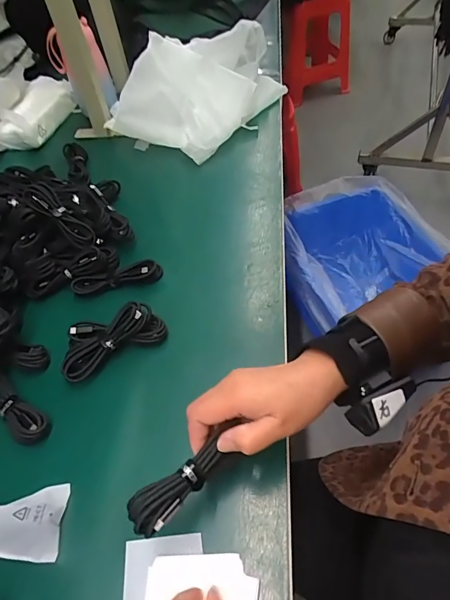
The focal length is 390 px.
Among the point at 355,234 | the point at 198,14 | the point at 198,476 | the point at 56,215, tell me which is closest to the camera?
the point at 198,476

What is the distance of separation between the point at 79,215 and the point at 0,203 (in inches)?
3.84

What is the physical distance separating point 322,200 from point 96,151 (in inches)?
33.53

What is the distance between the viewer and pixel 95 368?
435mm

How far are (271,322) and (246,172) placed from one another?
0.28m

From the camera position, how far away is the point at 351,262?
144.7cm

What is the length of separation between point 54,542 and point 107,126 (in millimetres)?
645

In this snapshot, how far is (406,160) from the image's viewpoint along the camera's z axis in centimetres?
160.9

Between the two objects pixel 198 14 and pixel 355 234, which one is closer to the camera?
pixel 198 14

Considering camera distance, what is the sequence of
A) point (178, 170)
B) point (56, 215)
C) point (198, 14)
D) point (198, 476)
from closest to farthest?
point (198, 476) → point (56, 215) → point (178, 170) → point (198, 14)

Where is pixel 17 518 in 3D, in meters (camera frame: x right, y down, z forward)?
(-0.179, 0.189, 0.333)

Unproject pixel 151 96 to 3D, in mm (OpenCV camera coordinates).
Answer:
(-121, -338, 665)

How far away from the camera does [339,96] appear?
2321 millimetres

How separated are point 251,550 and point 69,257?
43.6 cm

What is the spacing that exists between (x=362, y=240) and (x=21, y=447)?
1347mm

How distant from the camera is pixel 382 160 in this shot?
1634 millimetres

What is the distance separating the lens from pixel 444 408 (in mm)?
238

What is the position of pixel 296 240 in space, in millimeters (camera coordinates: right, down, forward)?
(230, -190, 1249)

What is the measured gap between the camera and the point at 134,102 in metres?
0.67

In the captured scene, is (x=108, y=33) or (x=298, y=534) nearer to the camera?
(x=298, y=534)

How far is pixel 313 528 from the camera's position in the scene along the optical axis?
0.46m

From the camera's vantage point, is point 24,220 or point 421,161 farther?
point 421,161

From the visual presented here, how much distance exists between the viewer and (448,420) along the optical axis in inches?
8.80
